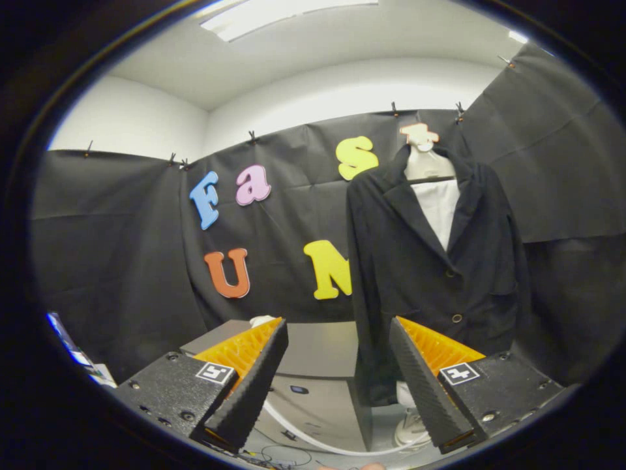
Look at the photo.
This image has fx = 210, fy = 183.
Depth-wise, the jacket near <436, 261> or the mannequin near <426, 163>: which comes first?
Closer: the jacket
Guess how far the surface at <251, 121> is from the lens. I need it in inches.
Its depth is about 51.8 inches.
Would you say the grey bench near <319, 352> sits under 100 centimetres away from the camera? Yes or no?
Yes.
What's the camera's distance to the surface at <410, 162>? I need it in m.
The camera is 0.457 metres from the surface at <410, 162>.
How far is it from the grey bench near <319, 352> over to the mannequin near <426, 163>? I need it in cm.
Close to 62.1 centimetres.
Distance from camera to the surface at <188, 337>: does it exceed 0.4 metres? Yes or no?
Yes.
